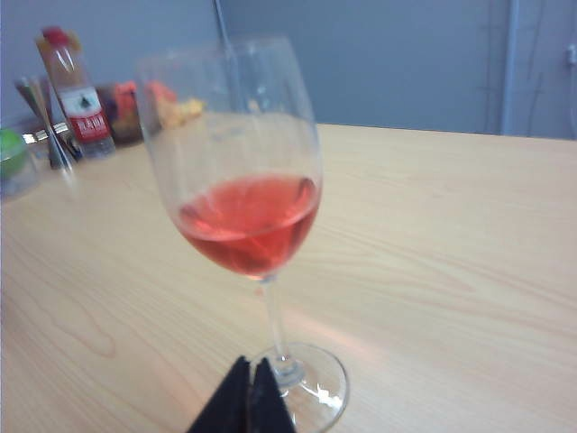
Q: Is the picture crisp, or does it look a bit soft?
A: It looks rather soft and blurry, with little fine detail.
Q: Please determine whether the goblet at x=249, y=217 is closer to the camera than point x=431, y=211.
A: Yes
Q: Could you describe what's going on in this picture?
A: A stemmed glass holding a pinkish-red liquid stands in the foreground, with the dark tips of a gripper near its base. Behind it to the left are a bottle with a red cap and a red and white label, something green, and a few other blurry items. A plain bluish-grey backdrop runs along the back.
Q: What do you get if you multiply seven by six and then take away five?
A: You get 37, since seven times six is 42 and 42 minus five is 37.
Q: Does the gap between the lens and the red-labelled bottle at x=77, y=99 exceed 100 cm?
A: No
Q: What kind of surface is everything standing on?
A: Everything is standing on a light, wood-toned tabletop.
